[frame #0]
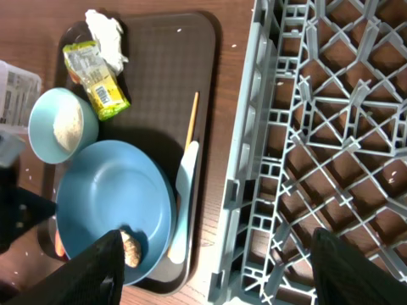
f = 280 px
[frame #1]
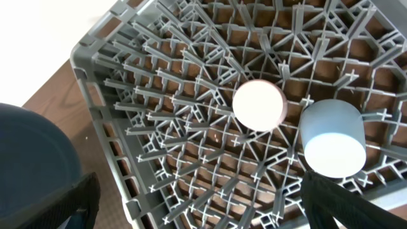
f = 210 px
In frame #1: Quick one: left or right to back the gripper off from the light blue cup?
left

